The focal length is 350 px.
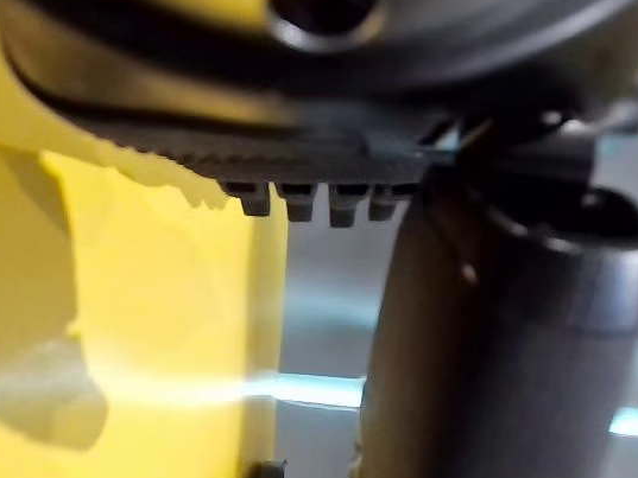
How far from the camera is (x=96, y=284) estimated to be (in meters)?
0.133

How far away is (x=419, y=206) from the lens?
0.059 metres

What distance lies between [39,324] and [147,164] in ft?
0.247

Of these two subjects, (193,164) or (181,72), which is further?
(193,164)

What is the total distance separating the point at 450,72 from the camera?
0.042 metres

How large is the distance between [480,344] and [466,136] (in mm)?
30

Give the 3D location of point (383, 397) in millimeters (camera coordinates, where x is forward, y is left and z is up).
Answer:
(67, -12, -30)

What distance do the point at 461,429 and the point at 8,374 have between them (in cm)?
11.8

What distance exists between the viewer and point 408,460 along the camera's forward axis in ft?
0.191

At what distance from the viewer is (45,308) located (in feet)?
0.365

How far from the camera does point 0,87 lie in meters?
0.091

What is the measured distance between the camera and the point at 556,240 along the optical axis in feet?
0.132

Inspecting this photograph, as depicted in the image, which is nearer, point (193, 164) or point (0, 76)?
point (193, 164)

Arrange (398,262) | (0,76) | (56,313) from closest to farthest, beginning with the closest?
(398,262)
(0,76)
(56,313)

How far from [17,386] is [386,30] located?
0.131 meters

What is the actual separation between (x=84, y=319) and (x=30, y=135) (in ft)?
0.208

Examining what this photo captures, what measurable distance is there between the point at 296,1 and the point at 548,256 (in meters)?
0.039

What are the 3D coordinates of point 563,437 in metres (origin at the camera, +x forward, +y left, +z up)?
(0.047, -0.033, -0.027)

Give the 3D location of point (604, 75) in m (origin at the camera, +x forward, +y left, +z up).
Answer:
(0.044, -0.035, 0.020)

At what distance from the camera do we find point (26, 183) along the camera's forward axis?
0.101m

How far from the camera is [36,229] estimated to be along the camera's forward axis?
105 millimetres

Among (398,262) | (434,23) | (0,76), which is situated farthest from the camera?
(0,76)

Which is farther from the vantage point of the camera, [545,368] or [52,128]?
[52,128]
